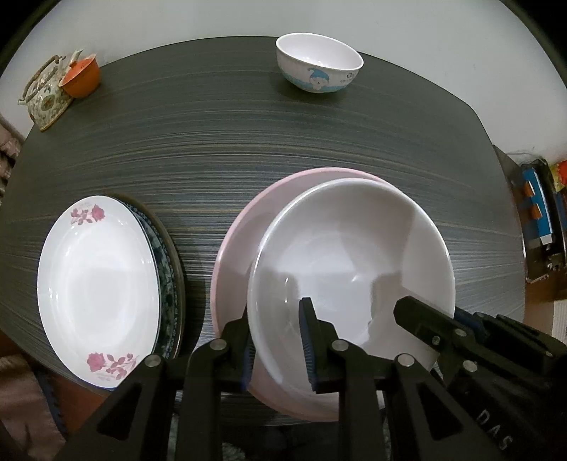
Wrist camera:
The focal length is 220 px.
<question>Which one's further back, point (177, 141) or point (138, 263)?</question>
<answer>Point (177, 141) is further away.</answer>
<question>Tell me if point (183, 378) is farther away than point (471, 261). True or false?</question>
<answer>False</answer>
<question>Does point (195, 179) fall at a range of less than 120 mm from the camera? True or false?</question>
<answer>False</answer>
<question>Give the depth of point (420, 350) relative to the camera.</question>
<answer>That's 103 mm.</answer>
<question>Tell me the distance between the camera and point (381, 142).</question>
<answer>The depth is 241 mm.</answer>
<question>Please determine how far apart point (420, 350) and point (195, 179) are.</question>
<answer>Close to 241 mm.</answer>
